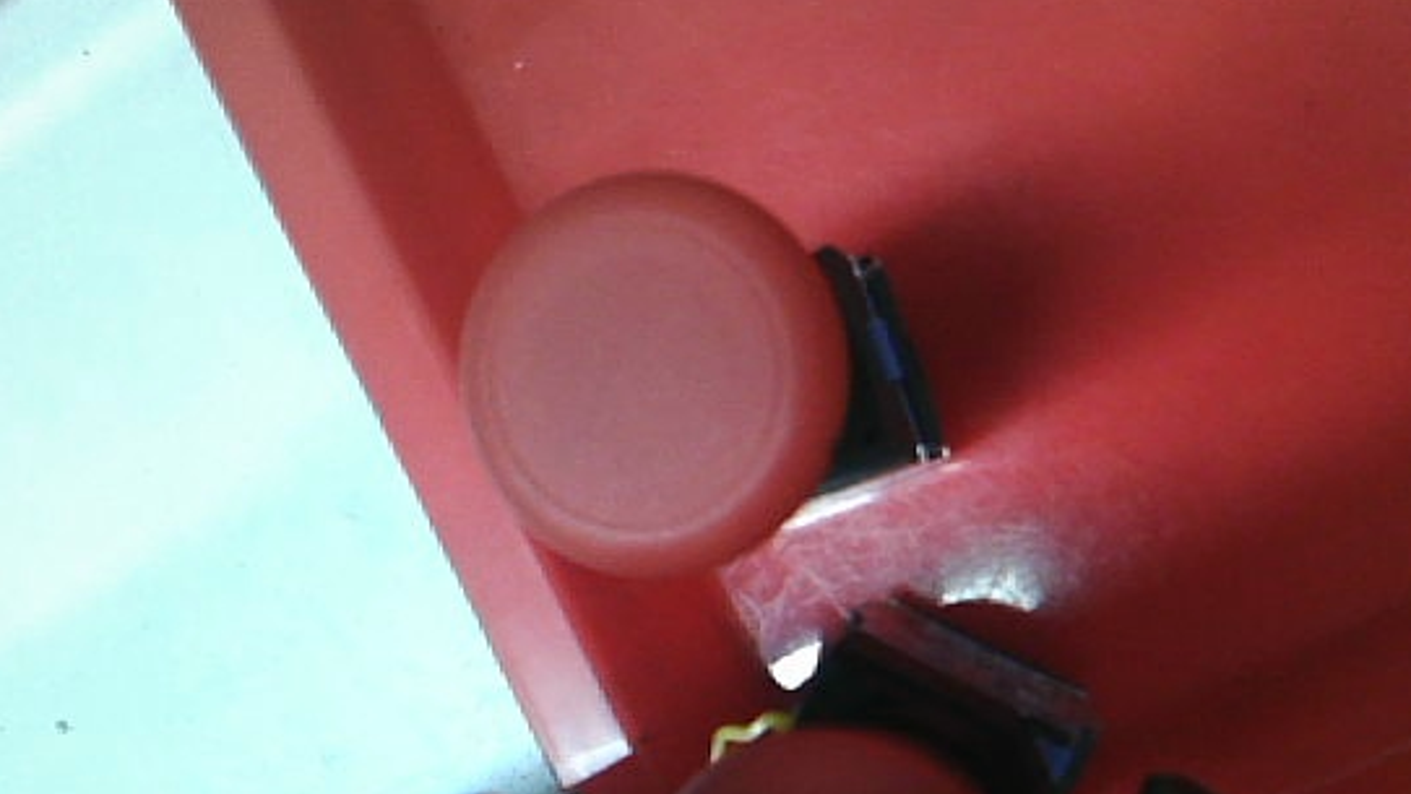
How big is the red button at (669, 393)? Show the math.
Physical size ≈ 3.8 cm
Edge pixels: (555, 200), (755, 539)
Size in pixels = √((755 - 555)² + (539 - 200)²) = 394 px
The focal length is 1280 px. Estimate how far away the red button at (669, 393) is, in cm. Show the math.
Distance = focal length · physical size / size in pixels = 1280 · 3.8 / 394 = 12.3 cm
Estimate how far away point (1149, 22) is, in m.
0.184
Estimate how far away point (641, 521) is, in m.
0.122
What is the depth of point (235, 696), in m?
0.221
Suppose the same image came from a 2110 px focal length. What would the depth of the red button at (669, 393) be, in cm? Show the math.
Distance = focal length · physical size / size in pixels = 2110 · 3.8 / 394 = 20.4 cm
